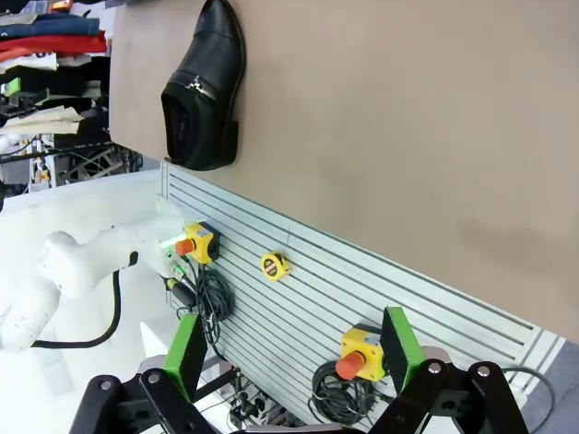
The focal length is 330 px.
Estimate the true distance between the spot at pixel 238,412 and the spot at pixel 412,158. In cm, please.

Just about 80 centimetres.

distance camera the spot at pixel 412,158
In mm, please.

It's 329 millimetres away.

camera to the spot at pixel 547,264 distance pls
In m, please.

0.25 metres, roughly.

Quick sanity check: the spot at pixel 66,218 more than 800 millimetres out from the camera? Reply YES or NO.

YES

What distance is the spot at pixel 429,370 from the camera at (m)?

That's 0.09 metres.

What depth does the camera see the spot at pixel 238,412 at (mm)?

That's 797 millimetres.

